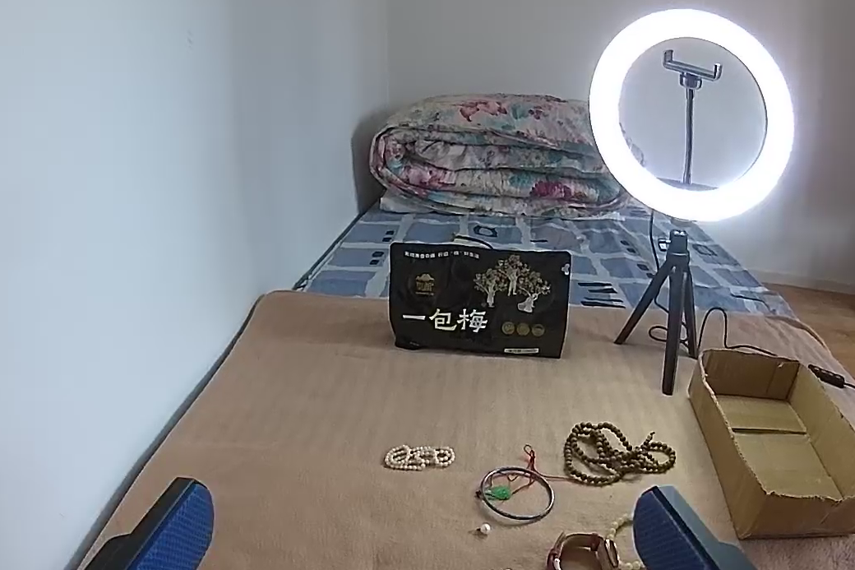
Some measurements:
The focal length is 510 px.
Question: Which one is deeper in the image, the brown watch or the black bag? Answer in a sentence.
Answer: Between the black bag and the brown watch, the greater distance from the camera belongs to the black bag.

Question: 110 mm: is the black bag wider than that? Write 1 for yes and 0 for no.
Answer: 1

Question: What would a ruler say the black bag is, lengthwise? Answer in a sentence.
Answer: The true length of the black bag, not its pixel size, is 237 mm.

